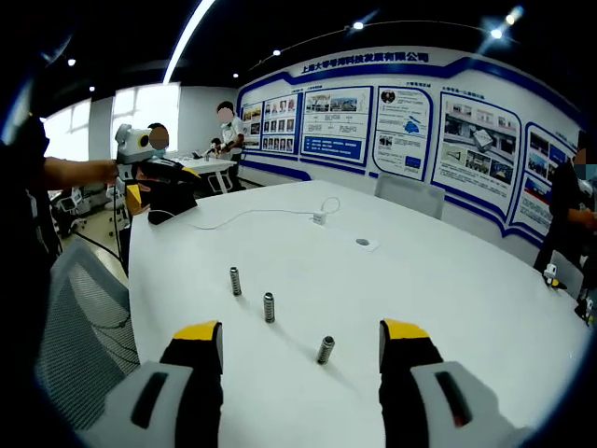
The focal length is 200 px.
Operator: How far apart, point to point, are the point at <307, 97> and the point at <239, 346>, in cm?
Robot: 322.1 cm.
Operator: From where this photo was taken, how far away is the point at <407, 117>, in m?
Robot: 1.666 m.
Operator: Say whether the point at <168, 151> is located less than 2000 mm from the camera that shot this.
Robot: Nope.
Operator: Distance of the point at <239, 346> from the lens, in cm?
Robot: 23.9 cm.
